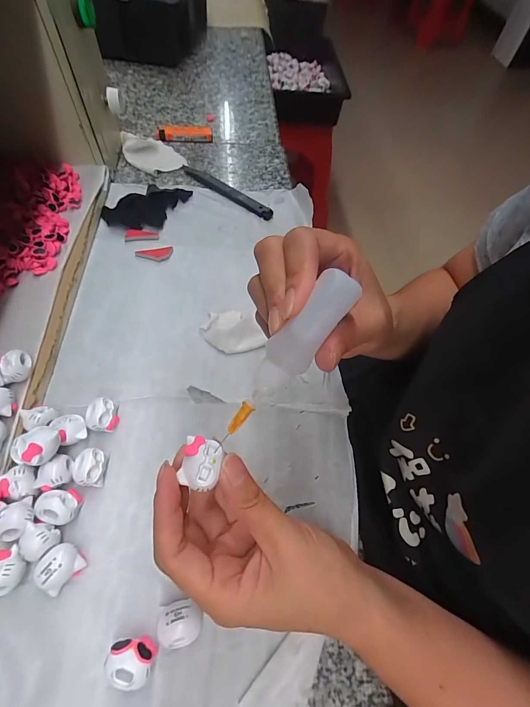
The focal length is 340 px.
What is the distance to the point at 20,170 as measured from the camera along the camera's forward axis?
37.0cm

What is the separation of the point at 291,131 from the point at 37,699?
1257 millimetres

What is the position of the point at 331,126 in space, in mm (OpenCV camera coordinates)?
(229, -784, 1187)

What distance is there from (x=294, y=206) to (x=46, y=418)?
1.159 ft

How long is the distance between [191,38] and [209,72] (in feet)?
0.289

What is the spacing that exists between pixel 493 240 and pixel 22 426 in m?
0.390

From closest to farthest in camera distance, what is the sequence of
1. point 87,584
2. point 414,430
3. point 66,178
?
point 87,584
point 414,430
point 66,178

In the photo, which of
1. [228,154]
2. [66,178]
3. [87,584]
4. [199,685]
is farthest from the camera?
[228,154]

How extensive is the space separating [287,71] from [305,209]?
4.001ft

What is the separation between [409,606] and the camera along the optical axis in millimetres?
195

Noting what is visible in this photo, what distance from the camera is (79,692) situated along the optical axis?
0.189 metres

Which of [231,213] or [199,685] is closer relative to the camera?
[199,685]

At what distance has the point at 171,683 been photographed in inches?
7.70

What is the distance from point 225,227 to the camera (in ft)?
1.331

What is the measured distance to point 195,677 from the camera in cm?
19.8

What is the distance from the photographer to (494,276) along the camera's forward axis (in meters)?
0.234

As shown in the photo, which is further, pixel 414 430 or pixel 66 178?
pixel 66 178

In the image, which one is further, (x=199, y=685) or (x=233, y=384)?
(x=233, y=384)

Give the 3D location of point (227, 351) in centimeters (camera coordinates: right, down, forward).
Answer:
(-3.4, -0.2, 30.9)

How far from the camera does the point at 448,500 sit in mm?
233

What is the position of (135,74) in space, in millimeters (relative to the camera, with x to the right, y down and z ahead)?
(-227, -491, 605)

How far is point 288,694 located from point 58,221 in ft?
1.388

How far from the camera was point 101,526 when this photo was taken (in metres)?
0.234
